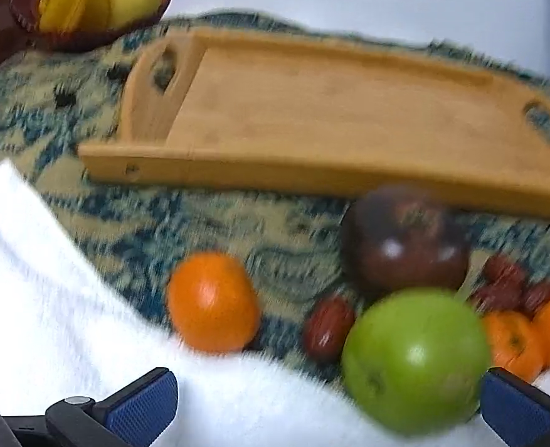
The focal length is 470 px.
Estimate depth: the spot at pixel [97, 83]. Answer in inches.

15.3 in.

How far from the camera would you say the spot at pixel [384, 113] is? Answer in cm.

37.1 cm.

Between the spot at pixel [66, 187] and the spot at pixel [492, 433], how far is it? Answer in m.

0.262 m.

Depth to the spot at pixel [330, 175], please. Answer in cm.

26.4 cm.

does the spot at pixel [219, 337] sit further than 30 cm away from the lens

No.

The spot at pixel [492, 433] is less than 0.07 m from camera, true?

No.

